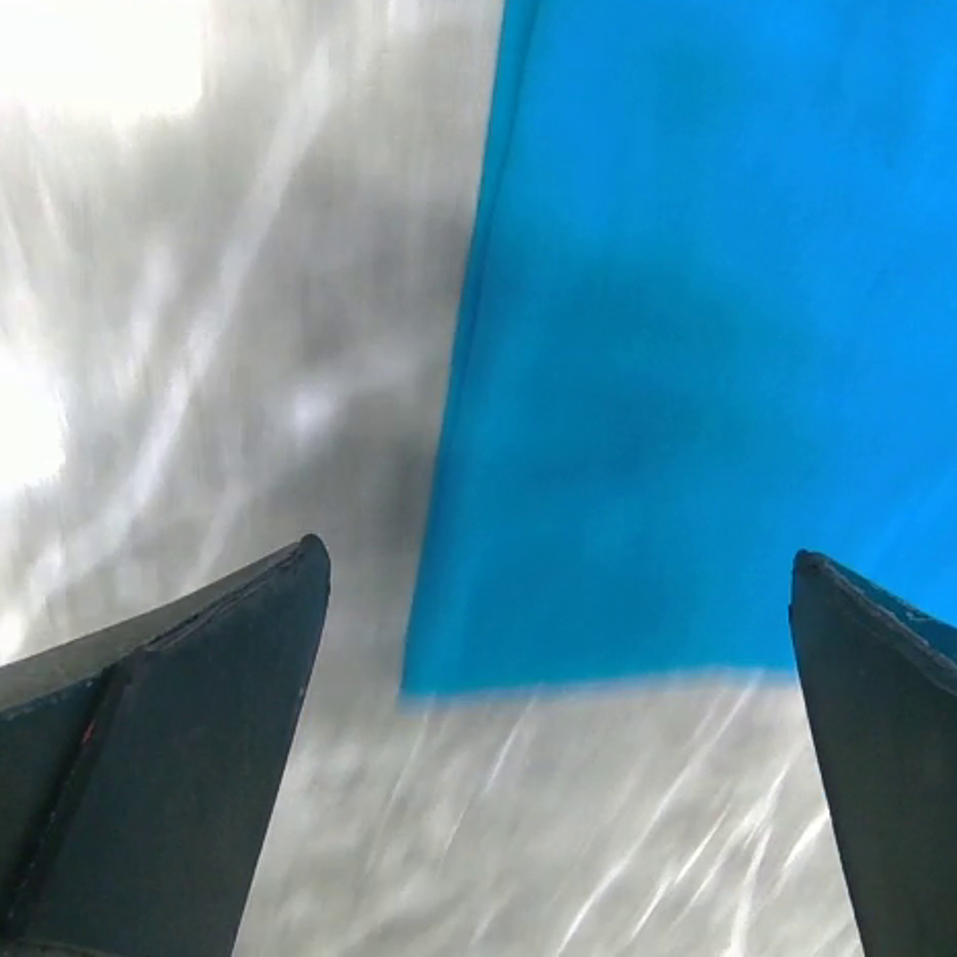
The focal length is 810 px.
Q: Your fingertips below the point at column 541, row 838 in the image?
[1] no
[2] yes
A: 1
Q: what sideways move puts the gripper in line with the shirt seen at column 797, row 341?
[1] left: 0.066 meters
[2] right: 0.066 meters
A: 2
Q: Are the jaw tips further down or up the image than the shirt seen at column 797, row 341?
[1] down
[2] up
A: 1
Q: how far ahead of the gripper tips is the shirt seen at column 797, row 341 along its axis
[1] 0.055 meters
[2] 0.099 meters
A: 2
